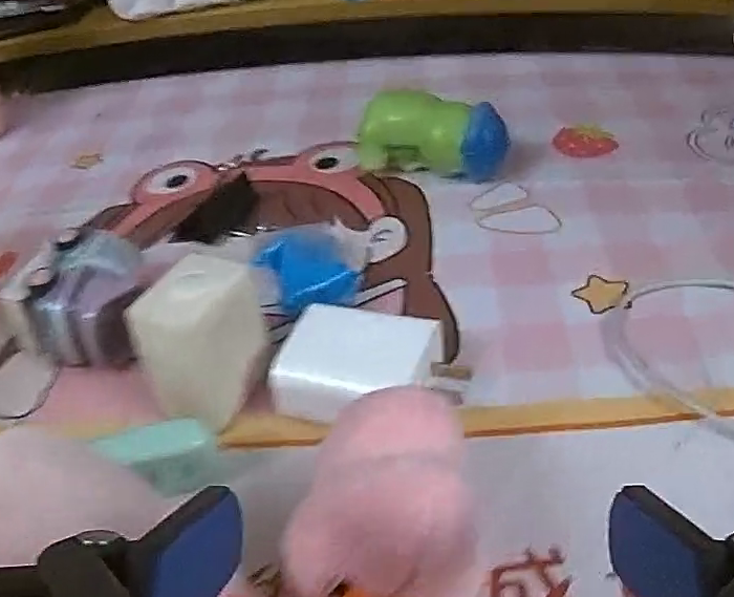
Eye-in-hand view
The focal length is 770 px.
(1) So how far away from us is the pink plush pig at (391, 497) in this picture? Answer in m. Reply in plain English.
Solution: Its depth is about 0.187 metres.
(2) How much distance separates the camera from the pink desk mat at (659, 246)? Answer in m. Reply in plain English.
Solution: Close to 0.345 metres.
(3) How far do you reckon the pink plush pig at (391, 497) is from the pink desk mat at (659, 246)? Answer in m. Reply in plain English.
Solution: Estimated: 0.216 metres.
